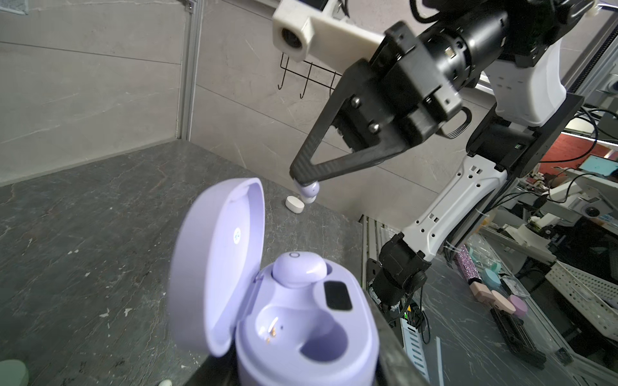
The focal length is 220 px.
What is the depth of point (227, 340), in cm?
5.7
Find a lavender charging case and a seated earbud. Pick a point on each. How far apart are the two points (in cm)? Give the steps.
Lavender charging case: pixel (303, 341), depth ≈ 6.0 cm
Seated earbud: pixel (299, 268), depth ≈ 8.0 cm
Difference in the image plane ≈ 1.2 cm
Depth difference = 8.0 - 6.0 = 2.0 cm
Straight-line distance = √(difference in the image plane² + depth difference²) = √(1.2² + 2.0²) = 2.3 cm
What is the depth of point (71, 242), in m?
0.36
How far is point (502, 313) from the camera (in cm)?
55.4
